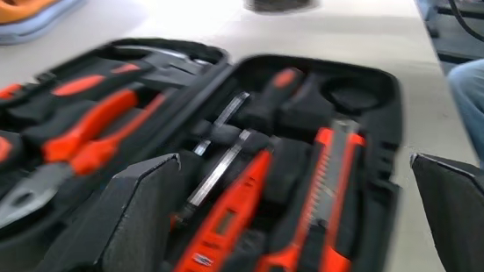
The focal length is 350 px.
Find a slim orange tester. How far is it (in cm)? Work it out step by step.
Position in the image: (219, 239)
Endpoints: (203, 221), (238, 239)
Size in pixels = √((238 − 203)² + (239 − 221)²) = 39 px
Real size ≈ 1.9 cm
Distance from the camera = focal length × real size ÷ size in pixels = 350 × 1.9 ÷ 39 = 17.1 cm
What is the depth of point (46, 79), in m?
0.276
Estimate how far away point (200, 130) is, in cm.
23.2
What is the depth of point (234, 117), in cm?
24.8
